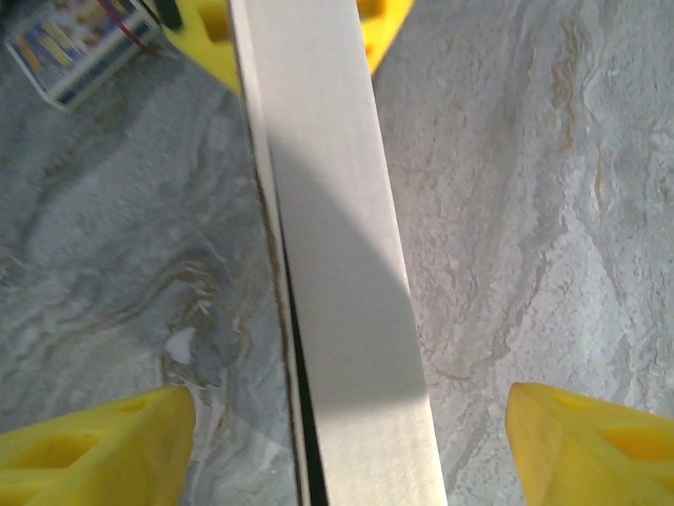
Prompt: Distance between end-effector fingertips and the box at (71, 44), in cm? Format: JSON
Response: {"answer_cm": 30.4}

